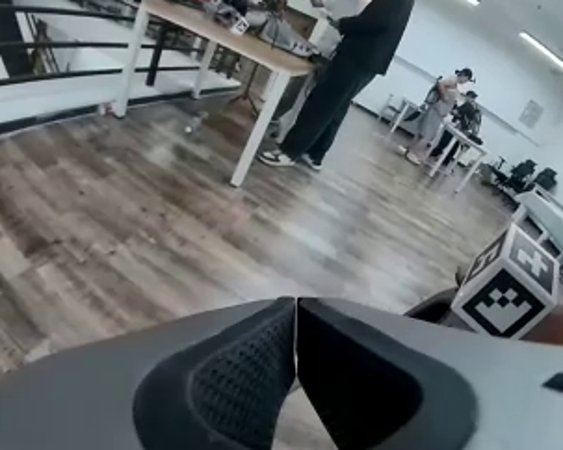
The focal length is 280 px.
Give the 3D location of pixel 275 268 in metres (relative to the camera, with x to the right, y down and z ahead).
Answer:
(-0.025, 0.194, 1.265)

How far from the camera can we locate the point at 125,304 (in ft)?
2.802

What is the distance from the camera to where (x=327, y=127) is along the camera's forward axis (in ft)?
6.859

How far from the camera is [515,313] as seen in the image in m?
0.196

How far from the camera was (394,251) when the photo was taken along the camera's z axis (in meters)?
1.801

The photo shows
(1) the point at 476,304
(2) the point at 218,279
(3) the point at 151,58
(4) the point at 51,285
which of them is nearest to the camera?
(1) the point at 476,304

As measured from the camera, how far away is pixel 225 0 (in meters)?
1.272

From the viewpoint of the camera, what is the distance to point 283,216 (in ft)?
5.226

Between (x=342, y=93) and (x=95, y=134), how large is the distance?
1.581 m

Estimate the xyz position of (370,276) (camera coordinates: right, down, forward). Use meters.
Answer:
(0.477, 0.287, 1.510)

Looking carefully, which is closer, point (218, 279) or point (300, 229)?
point (218, 279)

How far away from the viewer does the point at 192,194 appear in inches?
54.83

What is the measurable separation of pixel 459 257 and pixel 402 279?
0.974 m

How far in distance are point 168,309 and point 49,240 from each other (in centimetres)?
48.5

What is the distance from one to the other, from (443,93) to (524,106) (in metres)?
3.184

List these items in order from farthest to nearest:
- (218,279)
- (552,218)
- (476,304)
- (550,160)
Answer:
(550,160) > (552,218) > (218,279) > (476,304)

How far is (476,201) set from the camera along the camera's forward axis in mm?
4101

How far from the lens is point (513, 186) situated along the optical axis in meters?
5.058

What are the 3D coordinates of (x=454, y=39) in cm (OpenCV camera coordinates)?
(365.1, -369.6, 441.9)

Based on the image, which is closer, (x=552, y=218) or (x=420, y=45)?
(x=552, y=218)

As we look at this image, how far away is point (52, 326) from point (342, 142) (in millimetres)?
3236

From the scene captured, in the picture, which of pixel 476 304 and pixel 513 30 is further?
pixel 513 30

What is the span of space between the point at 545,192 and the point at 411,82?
3452mm
